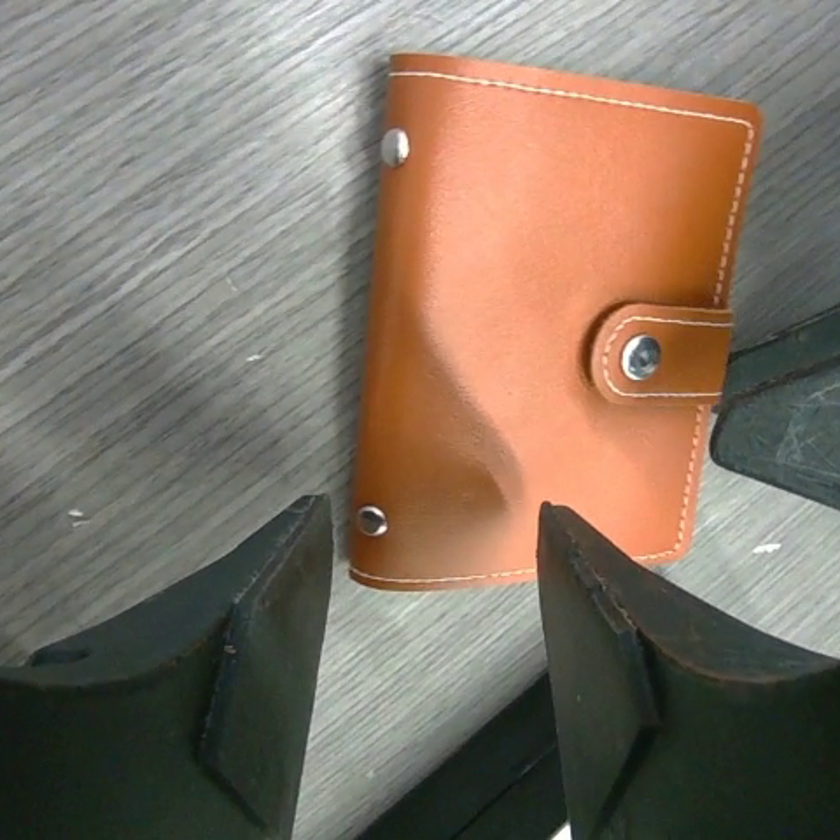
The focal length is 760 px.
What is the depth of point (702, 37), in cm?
16.3
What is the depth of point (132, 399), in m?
0.140
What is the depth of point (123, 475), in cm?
14.4
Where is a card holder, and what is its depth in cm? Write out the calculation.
Position in the image: (566, 179)
Edges: (526, 579), (576, 76)
Apparent span = sqrt((576 - 526)^2 + (579 - 76)^2) = 505 px
Physical span: about 10.4 cm
Depth = focal length * physical span / apparent span = 760 * 10.4 / 505 = 15.7 cm
